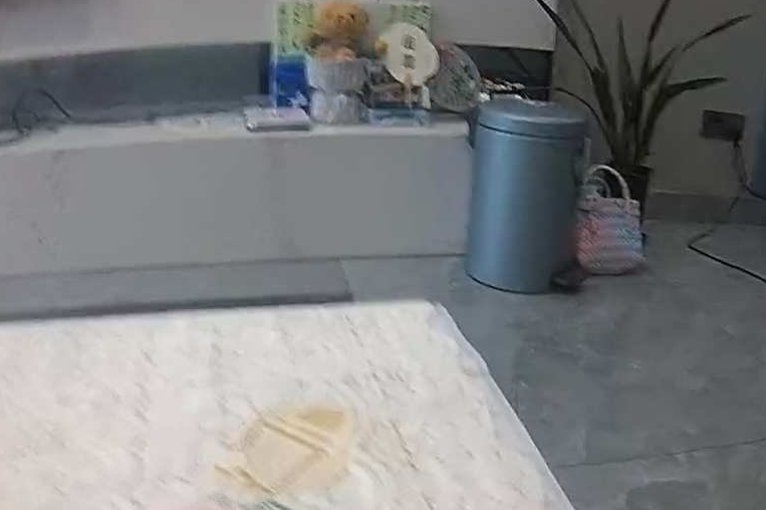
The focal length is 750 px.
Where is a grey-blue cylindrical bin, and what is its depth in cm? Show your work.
Position in the image: (524, 165)
Opposite edges: (472, 189), (576, 200)
Apparent span = √((576 − 472)² + (200 − 189)²) = 105 px
Real span ≈ 21.3 cm
Depth = focal length × real span ÷ apparent span = 750 × 21.3 ÷ 105 = 152.1 cm
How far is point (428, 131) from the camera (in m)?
1.54
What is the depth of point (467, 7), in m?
1.64
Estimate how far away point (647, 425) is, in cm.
107.8
